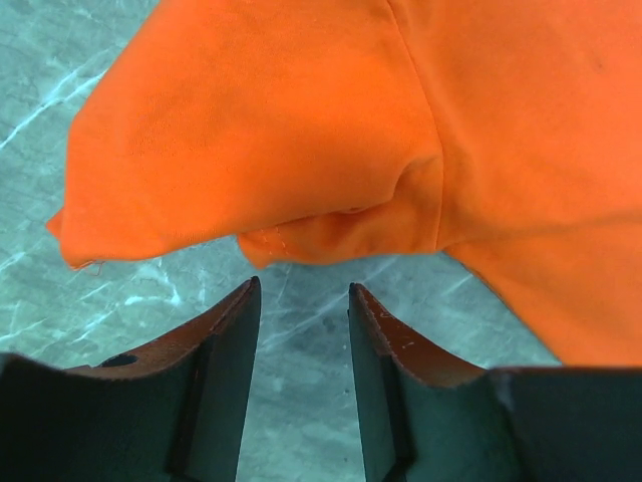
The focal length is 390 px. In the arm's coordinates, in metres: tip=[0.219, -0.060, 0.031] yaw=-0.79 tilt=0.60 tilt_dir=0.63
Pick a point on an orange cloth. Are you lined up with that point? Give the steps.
Orange cloth: pixel (331, 131)
Spot straight below the gripper: (300, 267)
Offset right in the picture: about 0.010 m
Offset up in the picture: about 0.058 m
Picture right, in the arm's axes = (cos(yaw), sin(yaw)) = (cos(-0.79), sin(-0.79)) = (0.704, -0.710)
Picture up, in the arm's axes = (-sin(yaw), cos(yaw)) = (0.710, 0.704)
Move = offset right * picture right + offset up * picture up = 0.010 * (0.704, -0.710) + 0.058 * (0.710, 0.704) = (0.048, 0.034) m
New position = tip + move = (0.219, -0.060) + (0.048, 0.034) = (0.267, -0.026) m
Distance to move = sqrt(0.048^2 + 0.034^2) = 0.059 m
Lined up (within 0.02 m)? 0.059 >= 0.02, so no
